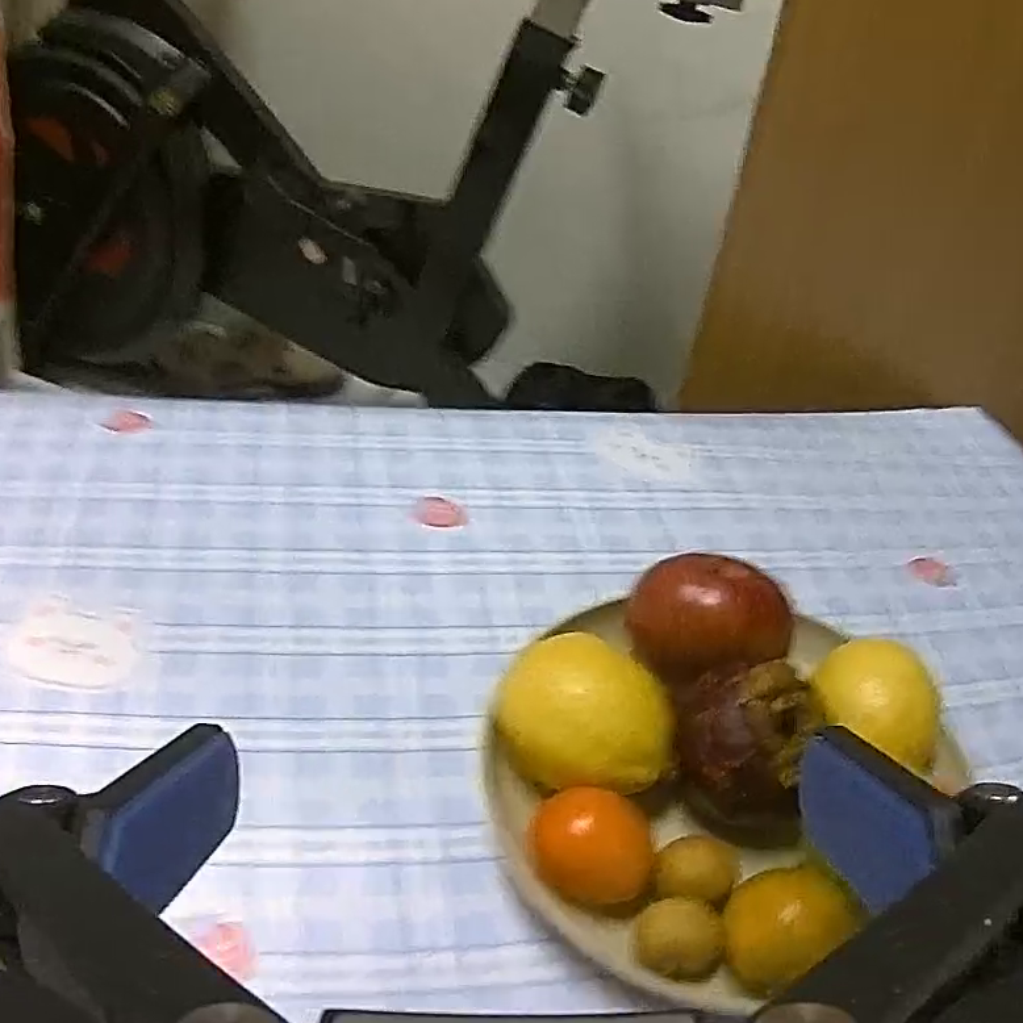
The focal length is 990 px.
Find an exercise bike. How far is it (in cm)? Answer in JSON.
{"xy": [163, 191], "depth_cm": 111.5}
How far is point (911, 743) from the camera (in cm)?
33.7
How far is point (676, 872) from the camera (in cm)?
30.4
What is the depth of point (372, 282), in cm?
109.8
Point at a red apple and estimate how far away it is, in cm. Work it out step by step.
Location: (704, 613)
Edges: (629, 633), (784, 591)
Apparent size = sqrt((784 - 629)^2 + (633 - 591)^2) = 161 px
True size: about 6.1 cm
Depth = focal length * true size / apparent size = 990 * 6.1 / 161 = 37.5 cm
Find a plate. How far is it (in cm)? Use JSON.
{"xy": [594, 932], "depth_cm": 29.5}
